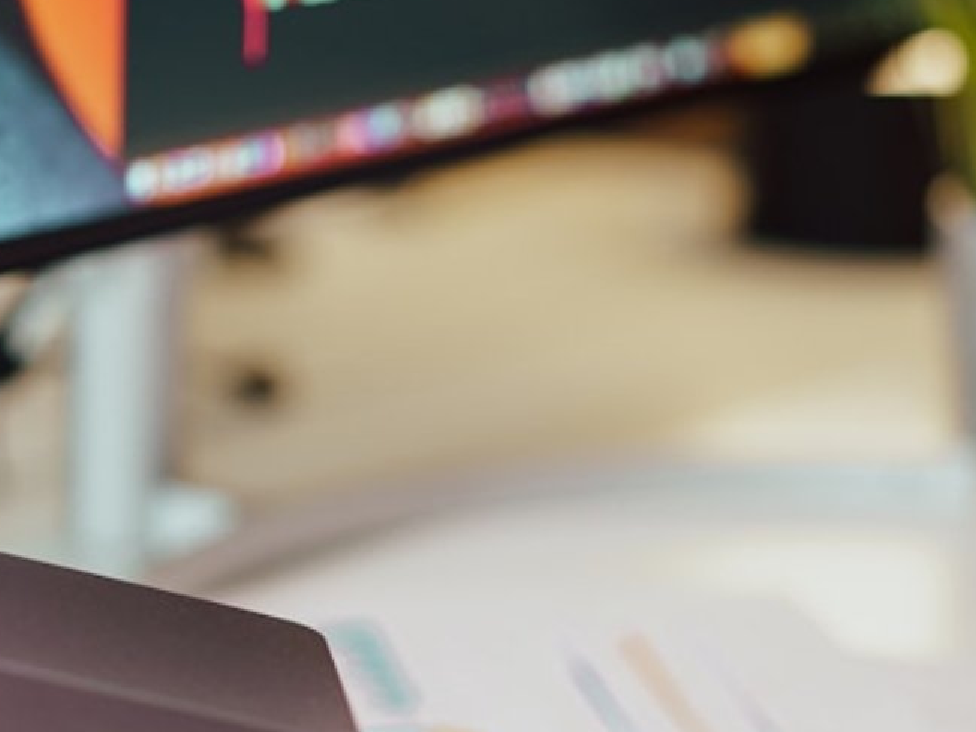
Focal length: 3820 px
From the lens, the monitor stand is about 1.33 m away.
